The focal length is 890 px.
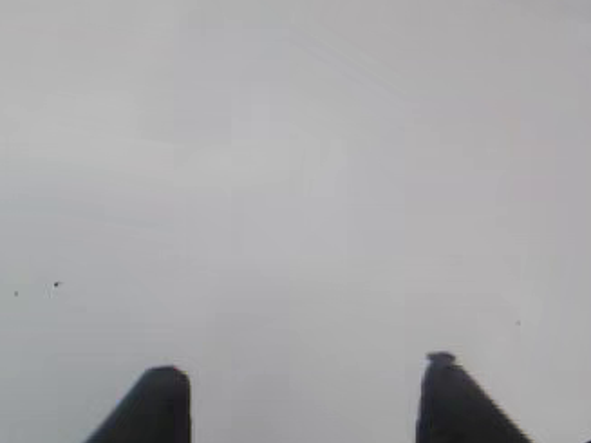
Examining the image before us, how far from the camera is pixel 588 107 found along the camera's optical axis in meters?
0.339

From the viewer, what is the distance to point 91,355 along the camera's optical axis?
297mm

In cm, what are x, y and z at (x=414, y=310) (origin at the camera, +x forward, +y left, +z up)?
(32.4, -4.3, -3.2)

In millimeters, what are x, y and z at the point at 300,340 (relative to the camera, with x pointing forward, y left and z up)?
(314, -2, -42)

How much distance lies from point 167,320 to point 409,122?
0.367 ft

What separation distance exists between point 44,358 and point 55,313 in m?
0.015

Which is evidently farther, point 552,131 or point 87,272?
point 552,131

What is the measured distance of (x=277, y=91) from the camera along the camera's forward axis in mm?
310

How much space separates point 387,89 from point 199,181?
7.6cm

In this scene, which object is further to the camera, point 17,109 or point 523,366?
point 523,366

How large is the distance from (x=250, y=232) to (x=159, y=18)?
0.079 m

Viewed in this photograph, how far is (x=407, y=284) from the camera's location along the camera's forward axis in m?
0.323

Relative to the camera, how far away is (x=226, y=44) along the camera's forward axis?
30.6 centimetres

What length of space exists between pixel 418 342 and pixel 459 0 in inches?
4.96

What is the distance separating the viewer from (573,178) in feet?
1.109

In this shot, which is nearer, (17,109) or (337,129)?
(17,109)

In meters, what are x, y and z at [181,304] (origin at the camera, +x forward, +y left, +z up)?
(0.304, 0.039, -0.028)

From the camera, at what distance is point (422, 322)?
324 mm

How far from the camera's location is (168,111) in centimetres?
30.2

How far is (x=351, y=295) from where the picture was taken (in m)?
0.318

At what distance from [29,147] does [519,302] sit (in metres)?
0.184
